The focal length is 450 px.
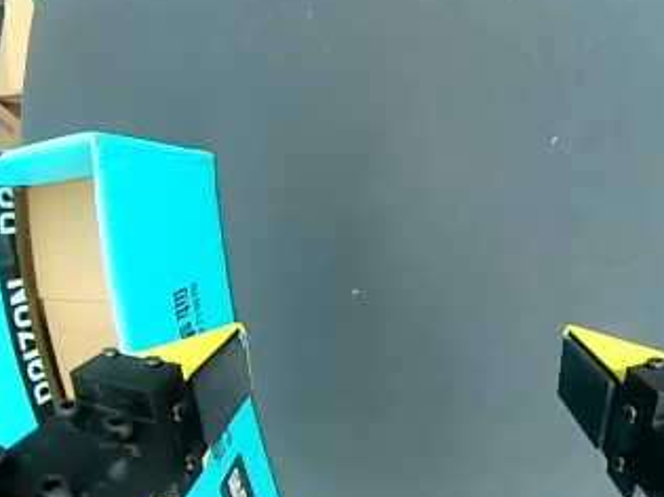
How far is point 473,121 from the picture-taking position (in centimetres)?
29.1

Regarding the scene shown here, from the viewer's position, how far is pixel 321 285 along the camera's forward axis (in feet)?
1.072

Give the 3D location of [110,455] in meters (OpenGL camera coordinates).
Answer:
(-0.039, -0.037, -0.064)

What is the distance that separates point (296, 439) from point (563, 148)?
31.5 centimetres

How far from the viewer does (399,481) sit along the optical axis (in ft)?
1.146

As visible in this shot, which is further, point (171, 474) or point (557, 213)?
point (557, 213)

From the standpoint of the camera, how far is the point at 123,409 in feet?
0.245

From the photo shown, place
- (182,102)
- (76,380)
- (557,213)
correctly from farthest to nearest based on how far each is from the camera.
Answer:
1. (182,102)
2. (557,213)
3. (76,380)

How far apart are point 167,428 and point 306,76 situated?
0.273 metres

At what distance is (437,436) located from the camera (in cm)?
33.7

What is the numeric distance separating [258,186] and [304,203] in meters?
0.037

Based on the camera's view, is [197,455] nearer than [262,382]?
Yes

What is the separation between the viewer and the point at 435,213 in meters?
0.306

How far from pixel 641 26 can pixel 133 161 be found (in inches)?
14.71

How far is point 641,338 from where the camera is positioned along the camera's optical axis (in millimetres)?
300

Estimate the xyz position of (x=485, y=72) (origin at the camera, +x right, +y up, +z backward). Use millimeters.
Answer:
(107, 124, -284)

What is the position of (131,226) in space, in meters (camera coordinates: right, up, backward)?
(-0.102, 0.008, -0.210)

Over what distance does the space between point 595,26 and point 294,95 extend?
23.8cm

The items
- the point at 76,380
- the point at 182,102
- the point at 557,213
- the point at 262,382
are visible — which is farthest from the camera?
the point at 262,382

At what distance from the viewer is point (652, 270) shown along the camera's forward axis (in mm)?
290

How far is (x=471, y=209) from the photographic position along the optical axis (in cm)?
30.2

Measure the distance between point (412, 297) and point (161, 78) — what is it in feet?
0.842

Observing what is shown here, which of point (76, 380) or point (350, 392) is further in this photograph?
point (350, 392)
